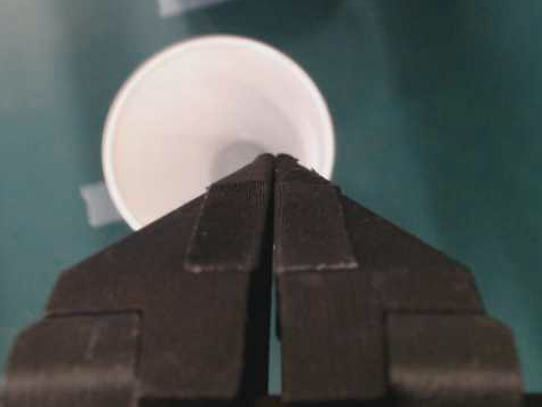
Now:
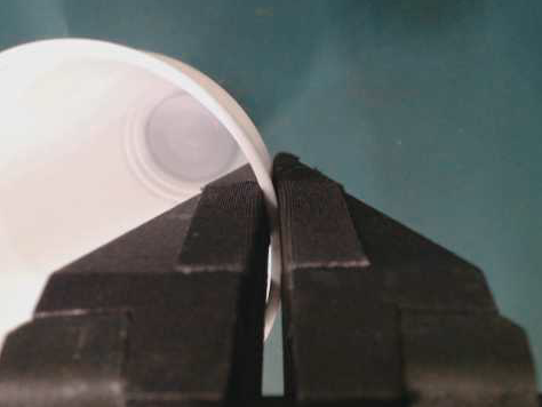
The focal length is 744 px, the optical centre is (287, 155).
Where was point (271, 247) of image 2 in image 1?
moved
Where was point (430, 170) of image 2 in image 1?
[418, 196]
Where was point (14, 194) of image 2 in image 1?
[134, 156]
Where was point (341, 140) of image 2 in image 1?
[351, 176]
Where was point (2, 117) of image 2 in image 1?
[131, 102]
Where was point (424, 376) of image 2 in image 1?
on the gripper
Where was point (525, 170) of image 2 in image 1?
[489, 193]
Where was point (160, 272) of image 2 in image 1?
on the gripper
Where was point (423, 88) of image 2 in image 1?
[406, 137]
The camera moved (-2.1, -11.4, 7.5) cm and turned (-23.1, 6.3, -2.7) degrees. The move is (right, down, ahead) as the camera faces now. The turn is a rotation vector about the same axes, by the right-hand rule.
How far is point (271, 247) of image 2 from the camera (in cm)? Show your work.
Match in image 1: it moved, so can't triangulate
Depth by eye ≈ 13.3 cm
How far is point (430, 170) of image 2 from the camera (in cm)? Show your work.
Match in image 1: (418, 196)
Lens distortion: small
With the camera's turn undone = (418, 196) rotated by (23.1, -6.3, 2.7) degrees = (344, -109)
Shift in y = -109 − 170 = -279 px
Pixels from centre = -109 − 155 = -264 px
Depth = (focal length × move down − pixels from centre × move ahead) ÷ shift = (744 × (-11.4) − (-264) × 7.5) ÷ (-279) = (-8481.6 − (-1980)) ÷ (-279) = -6501.6 ÷ (-279) = 23.3 cm
